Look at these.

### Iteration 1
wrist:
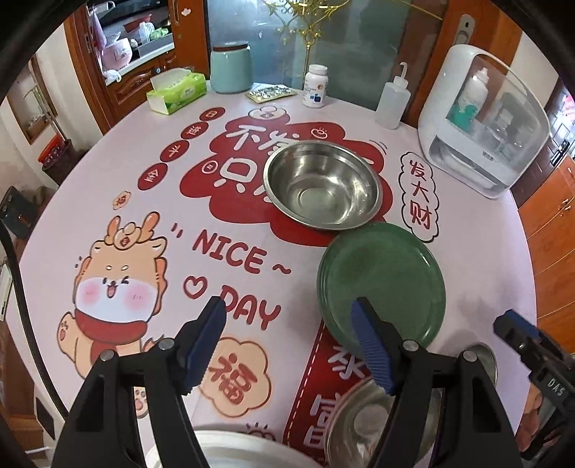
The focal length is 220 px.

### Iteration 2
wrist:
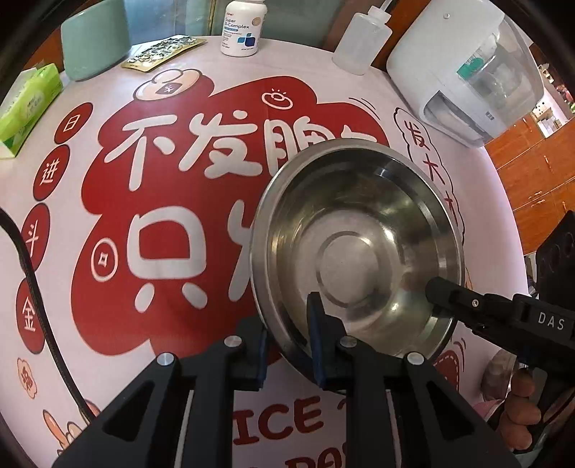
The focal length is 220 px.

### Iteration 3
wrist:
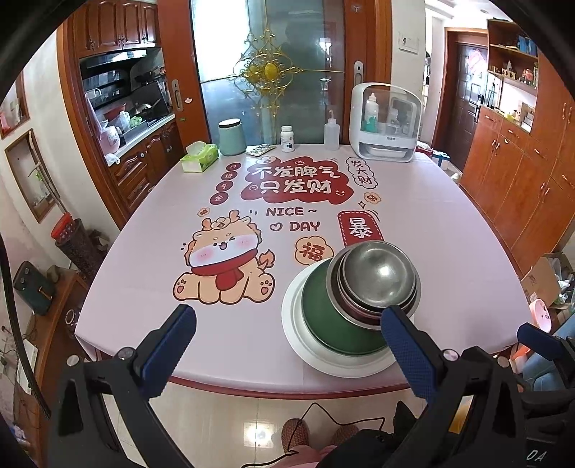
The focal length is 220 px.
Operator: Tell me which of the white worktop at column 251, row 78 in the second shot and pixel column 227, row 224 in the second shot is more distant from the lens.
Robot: white worktop at column 251, row 78 in the second shot
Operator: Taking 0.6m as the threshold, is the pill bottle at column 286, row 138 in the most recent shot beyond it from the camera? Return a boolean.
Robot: true
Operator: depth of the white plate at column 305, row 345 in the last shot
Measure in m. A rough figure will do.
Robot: 0.31
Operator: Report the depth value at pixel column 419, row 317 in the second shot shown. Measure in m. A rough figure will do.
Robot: 0.13
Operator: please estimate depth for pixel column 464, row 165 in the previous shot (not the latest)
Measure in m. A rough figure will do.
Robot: 0.29
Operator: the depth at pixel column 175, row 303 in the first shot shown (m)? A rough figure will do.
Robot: 0.23
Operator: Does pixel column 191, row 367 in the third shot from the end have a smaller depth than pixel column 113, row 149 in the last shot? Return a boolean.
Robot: true
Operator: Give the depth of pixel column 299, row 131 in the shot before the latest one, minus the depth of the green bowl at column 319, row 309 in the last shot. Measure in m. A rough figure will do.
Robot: -0.14
